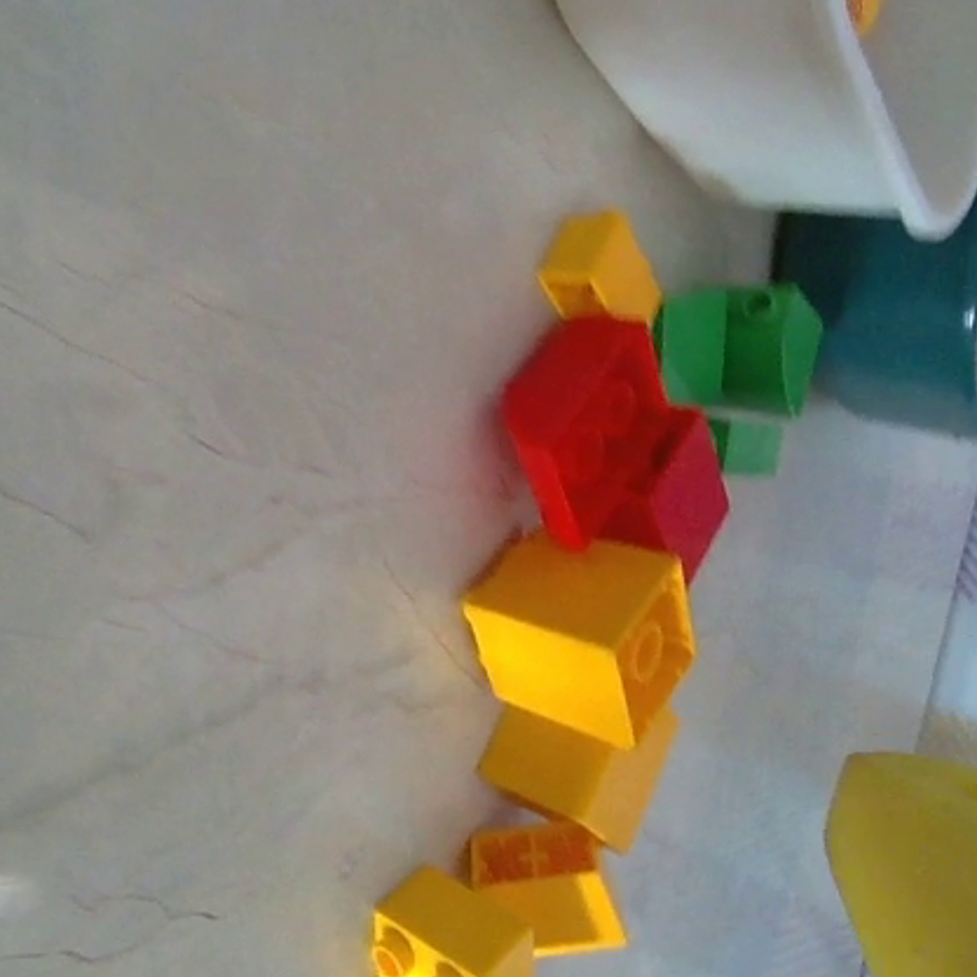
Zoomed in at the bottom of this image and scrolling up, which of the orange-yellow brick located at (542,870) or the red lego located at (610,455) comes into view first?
the orange-yellow brick

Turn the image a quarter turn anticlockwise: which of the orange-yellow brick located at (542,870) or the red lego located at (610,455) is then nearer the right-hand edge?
the orange-yellow brick

